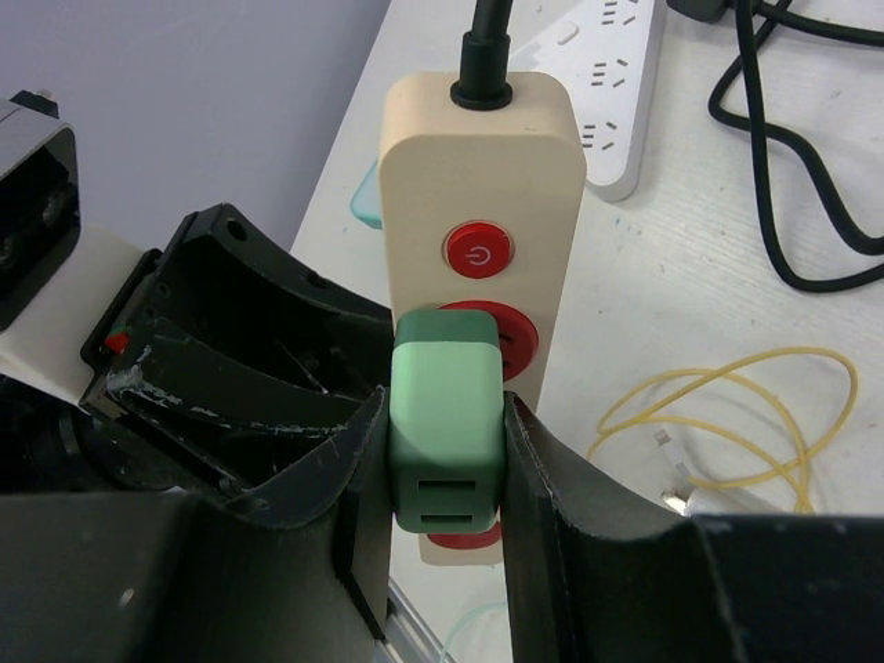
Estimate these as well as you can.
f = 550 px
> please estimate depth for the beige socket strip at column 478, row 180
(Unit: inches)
4.5 inches
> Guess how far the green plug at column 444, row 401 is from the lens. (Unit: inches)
4.8 inches
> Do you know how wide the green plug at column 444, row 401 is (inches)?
1.0 inches
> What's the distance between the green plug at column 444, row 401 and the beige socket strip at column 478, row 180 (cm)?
4.9 centimetres
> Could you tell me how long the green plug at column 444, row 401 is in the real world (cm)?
5.5 centimetres
